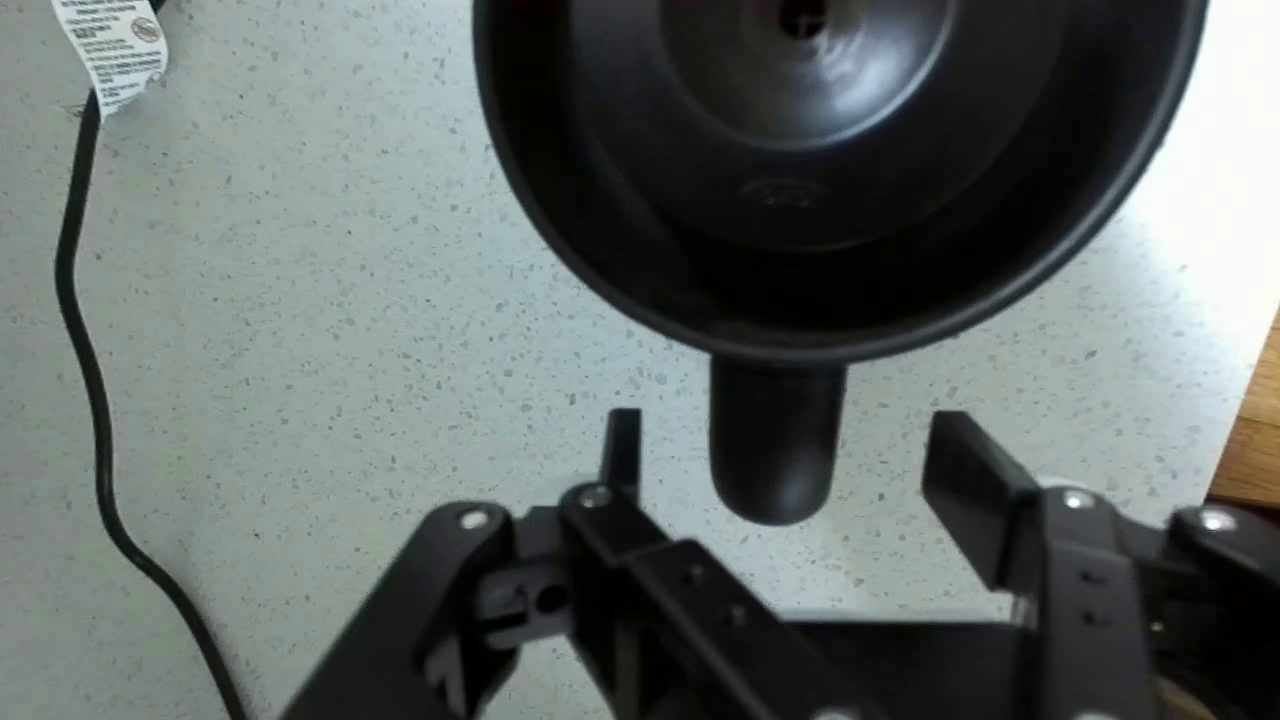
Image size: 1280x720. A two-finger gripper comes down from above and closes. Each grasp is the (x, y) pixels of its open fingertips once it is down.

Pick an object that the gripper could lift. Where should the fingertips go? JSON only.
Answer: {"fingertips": [[81, 447], [157, 441]]}

